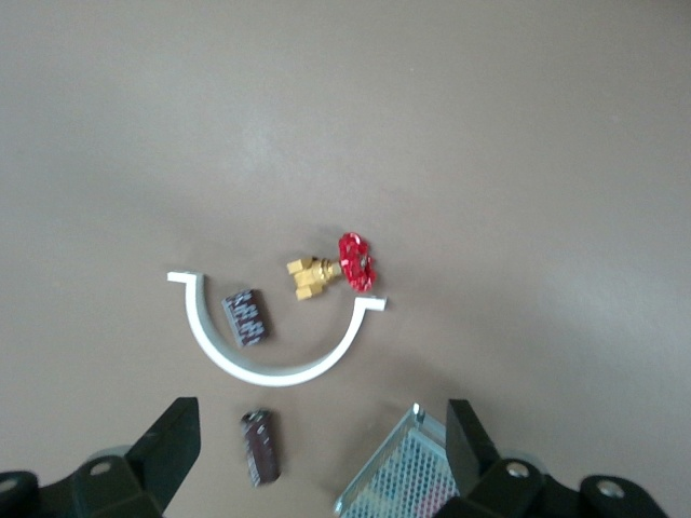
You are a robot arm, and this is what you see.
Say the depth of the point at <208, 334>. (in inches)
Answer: I'd say 15.3 inches.
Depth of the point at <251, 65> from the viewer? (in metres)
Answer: It's roughly 0.378 metres from the lens.
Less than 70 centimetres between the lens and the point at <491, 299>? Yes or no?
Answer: Yes.
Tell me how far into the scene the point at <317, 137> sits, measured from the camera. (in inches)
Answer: Around 14.9 inches.
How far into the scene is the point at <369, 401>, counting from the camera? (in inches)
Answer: Approximately 15.5 inches.
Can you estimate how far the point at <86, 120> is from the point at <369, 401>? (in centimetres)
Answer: roughly 38.1 centimetres
